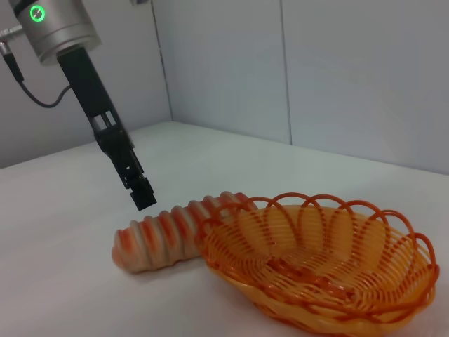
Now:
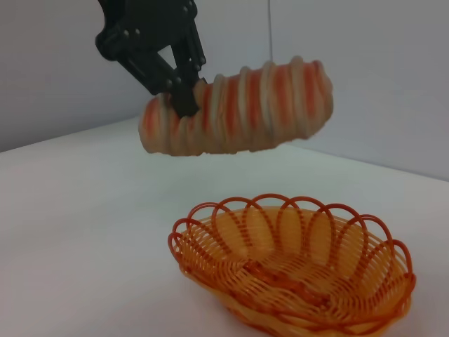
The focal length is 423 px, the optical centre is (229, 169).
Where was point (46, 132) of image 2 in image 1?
[65, 141]
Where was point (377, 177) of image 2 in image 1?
[393, 176]
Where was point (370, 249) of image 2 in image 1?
[392, 243]
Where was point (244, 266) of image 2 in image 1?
[268, 263]
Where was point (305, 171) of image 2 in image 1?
[322, 172]
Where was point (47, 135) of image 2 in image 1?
[65, 145]
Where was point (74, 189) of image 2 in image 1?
[96, 195]
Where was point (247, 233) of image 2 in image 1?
[269, 232]
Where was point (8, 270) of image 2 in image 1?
[38, 273]
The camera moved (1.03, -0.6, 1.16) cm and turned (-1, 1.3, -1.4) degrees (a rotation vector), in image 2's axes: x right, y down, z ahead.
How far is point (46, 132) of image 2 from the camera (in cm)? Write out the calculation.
Same point in image 1: (65, 141)
Lens distortion: small
Corrected for the turn = (65, 141) rotated by (1, -1.3, 1.4) degrees = (54, 129)
Parallax in x = 54 - 46 = 8 px, too small to triangulate
Depth by eye: about 90.3 cm
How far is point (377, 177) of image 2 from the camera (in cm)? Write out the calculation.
Same point in image 1: (393, 176)
Lens distortion: small
Corrected for the turn = (393, 176) rotated by (1, -1.3, 1.4) degrees = (382, 172)
Parallax in x = 382 - 377 = 5 px, too small to triangulate
Depth by eye: about 52.5 cm
